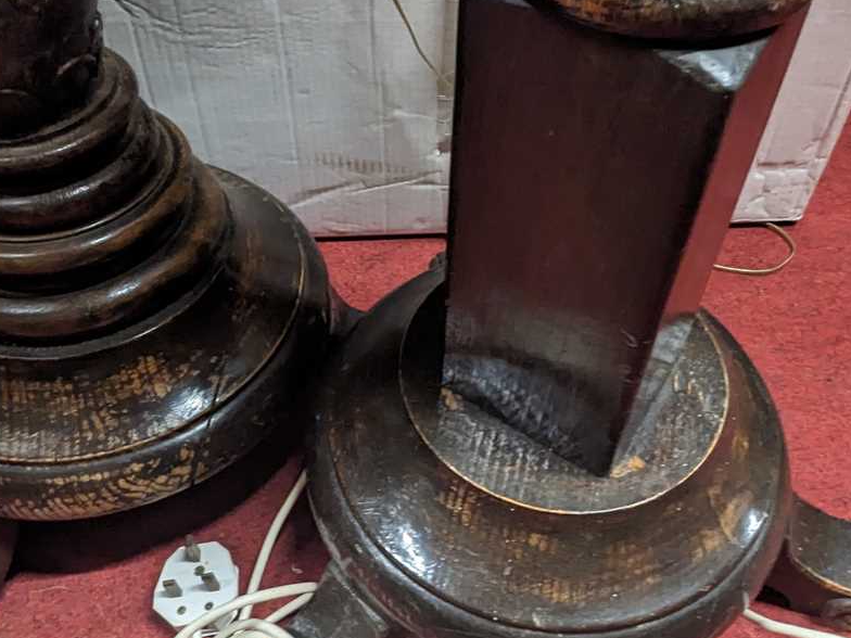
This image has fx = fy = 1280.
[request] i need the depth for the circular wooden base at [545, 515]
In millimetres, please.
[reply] 700
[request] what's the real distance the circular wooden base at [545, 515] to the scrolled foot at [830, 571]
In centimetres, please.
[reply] 23.4
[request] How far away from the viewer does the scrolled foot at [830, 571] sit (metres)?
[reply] 0.825
